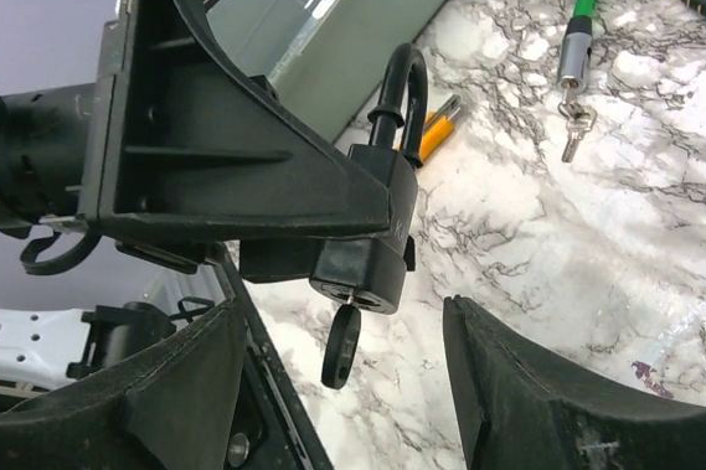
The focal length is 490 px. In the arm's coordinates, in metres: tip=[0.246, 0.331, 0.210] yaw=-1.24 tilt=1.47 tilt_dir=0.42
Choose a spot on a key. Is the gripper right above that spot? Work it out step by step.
Key: pixel (578, 125)
Where the gripper would land: (578, 420)
Offset right in the picture ≈ 0.051 m
Offset up in the picture ≈ 0.192 m
Picture right, in the arm's axes = (cos(yaw), sin(yaw)) = (cos(-1.24), sin(-1.24)) = (0.325, -0.946)
Picture up, in the arm's axes = (-sin(yaw), cos(yaw)) = (0.946, 0.325)
Move = offset right × picture right + offset up × picture up = 0.051 × (0.325, -0.946) + 0.192 × (0.946, 0.325) = (0.198, 0.014) m
New position = tip + move = (0.246, 0.331) + (0.198, 0.014) = (0.444, 0.345) m
Distance to move = √(0.198² + 0.014²) = 0.198 m
Lined up (within 0.02 m)? 0.198 ≥ 0.02, so no
